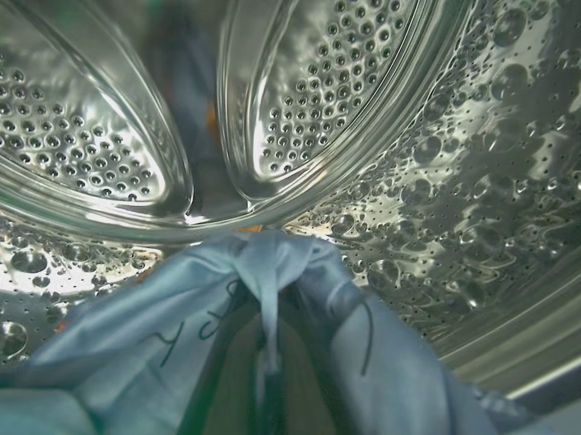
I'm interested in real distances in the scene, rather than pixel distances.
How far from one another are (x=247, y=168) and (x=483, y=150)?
21.8 centimetres

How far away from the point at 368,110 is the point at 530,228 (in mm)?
188

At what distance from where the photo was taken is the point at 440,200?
261 millimetres

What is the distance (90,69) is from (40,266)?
0.179 meters

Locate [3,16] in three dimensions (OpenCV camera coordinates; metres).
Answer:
(-0.219, -0.157, 0.205)

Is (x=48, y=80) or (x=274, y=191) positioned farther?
(x=274, y=191)

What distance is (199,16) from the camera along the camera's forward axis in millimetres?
234

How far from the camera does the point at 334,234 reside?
30.8 centimetres

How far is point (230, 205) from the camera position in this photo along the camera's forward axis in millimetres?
355

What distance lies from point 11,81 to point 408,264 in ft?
1.221

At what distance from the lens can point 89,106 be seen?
26.2 cm

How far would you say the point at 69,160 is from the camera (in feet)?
0.930

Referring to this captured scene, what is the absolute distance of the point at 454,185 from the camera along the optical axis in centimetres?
25.7

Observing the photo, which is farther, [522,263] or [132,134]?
[132,134]

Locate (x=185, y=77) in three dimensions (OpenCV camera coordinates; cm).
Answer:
(-9.4, -12.5, 26.2)

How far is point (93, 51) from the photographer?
9.22 inches

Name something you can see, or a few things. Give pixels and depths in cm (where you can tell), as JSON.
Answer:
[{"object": "clothes", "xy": [128, 357]}, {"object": "shiny perforated drum", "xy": [480, 157], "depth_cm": 24.7}]

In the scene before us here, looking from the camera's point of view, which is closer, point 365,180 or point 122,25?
point 122,25
